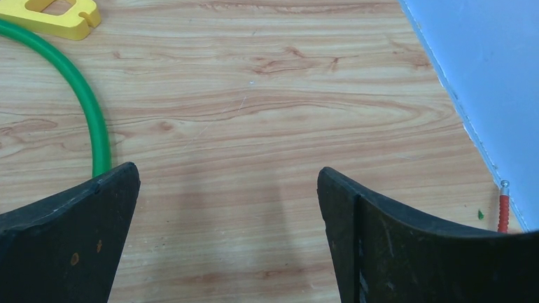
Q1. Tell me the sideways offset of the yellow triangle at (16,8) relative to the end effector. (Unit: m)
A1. left 0.180 m

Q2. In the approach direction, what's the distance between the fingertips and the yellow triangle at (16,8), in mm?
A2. 157 mm

